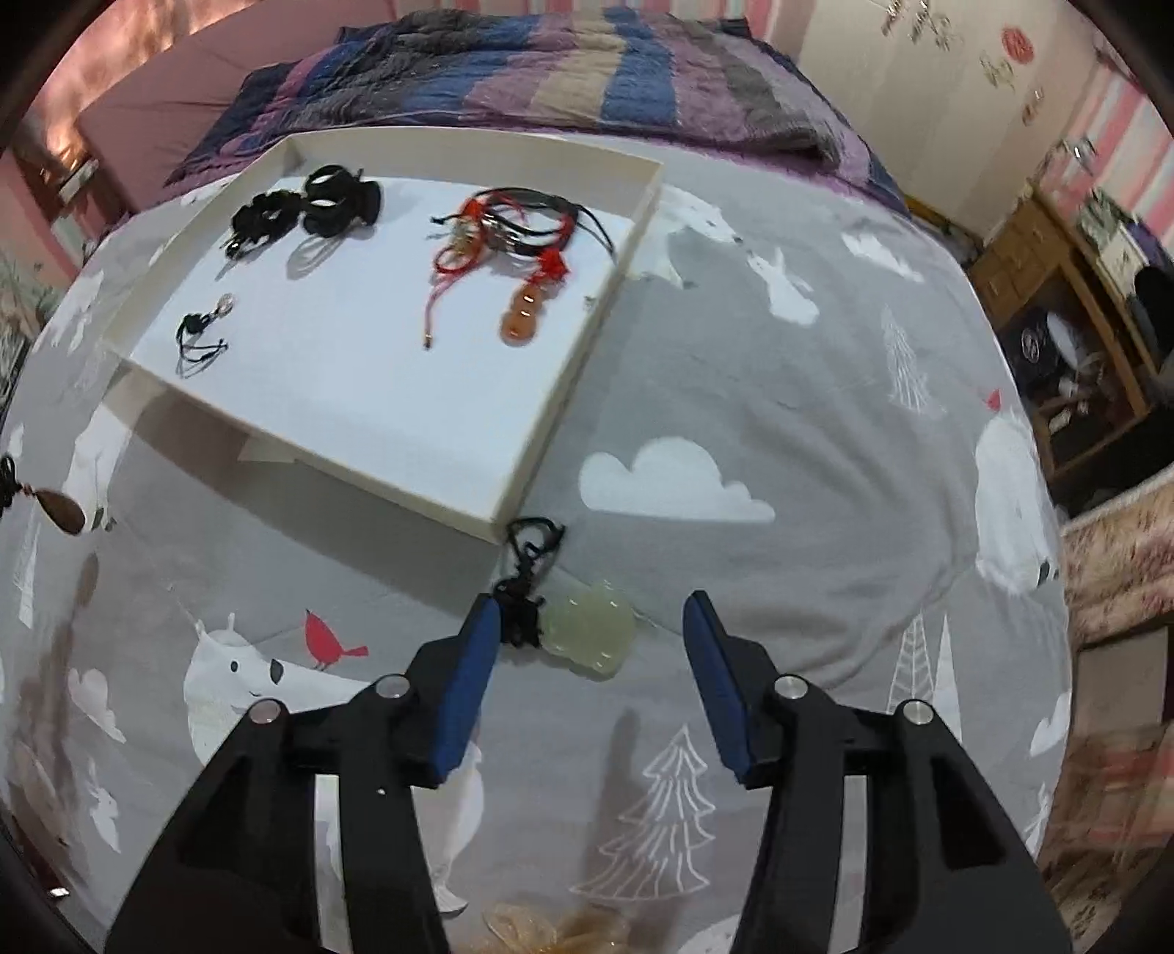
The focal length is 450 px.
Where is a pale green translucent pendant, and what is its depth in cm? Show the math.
Position in the image: (588, 627)
Edge pixels: (546, 604), (632, 640)
Span in pixels = sqrt((632 - 546)^2 + (640 - 604)^2) = 93 px
True span ≈ 3.5 cm
Distance from the camera = focal length * true span / span in pixels = 450 * 3.5 / 93 = 16.9 cm
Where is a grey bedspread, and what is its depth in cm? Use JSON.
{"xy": [792, 428], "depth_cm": 19.6}
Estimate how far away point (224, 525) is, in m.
0.159
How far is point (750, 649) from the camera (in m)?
0.089
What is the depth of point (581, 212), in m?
0.241
